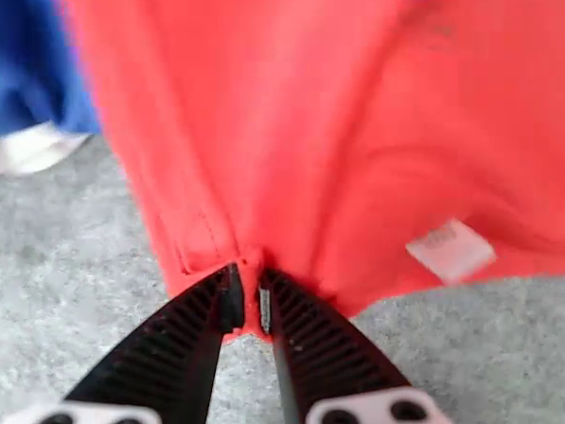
Between the surface at (x=77, y=38) and the surface at (x=360, y=169), the one that lies farther from the camera is the surface at (x=360, y=169).
The estimated depth of the surface at (x=217, y=198) from the camera is 13.8 cm.
In camera coordinates, the surface at (x=367, y=120) has a depth of 12.8 cm.
The picture puts the surface at (x=234, y=162) at a depth of 13.3 cm.
From the viewpoint of this photo, the surface at (x=450, y=267) is 14.3 cm away.
The range from the camera to the surface at (x=308, y=242) is 13.7 cm.
The estimated distance from the surface at (x=367, y=120) to the surface at (x=234, y=162) is 4.2 cm.
